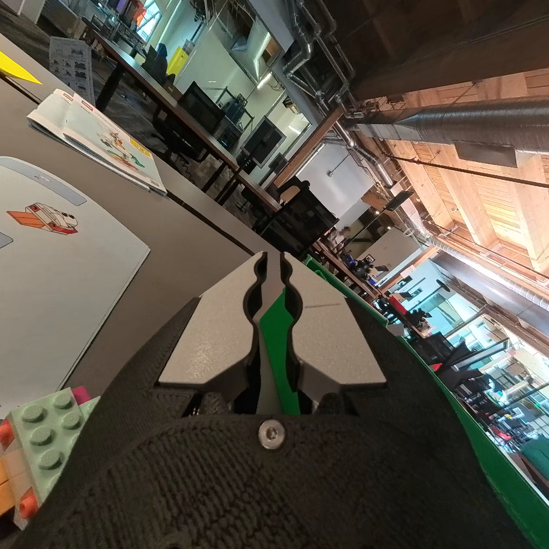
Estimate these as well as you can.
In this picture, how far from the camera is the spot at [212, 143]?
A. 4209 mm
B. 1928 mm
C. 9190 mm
B
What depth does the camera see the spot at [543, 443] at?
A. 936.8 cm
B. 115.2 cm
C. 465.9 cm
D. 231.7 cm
D
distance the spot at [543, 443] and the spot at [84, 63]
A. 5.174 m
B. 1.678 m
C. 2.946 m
A
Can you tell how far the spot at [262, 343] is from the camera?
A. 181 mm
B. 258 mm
B
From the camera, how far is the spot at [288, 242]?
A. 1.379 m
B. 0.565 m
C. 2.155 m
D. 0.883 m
C
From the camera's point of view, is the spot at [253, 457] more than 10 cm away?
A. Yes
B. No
B
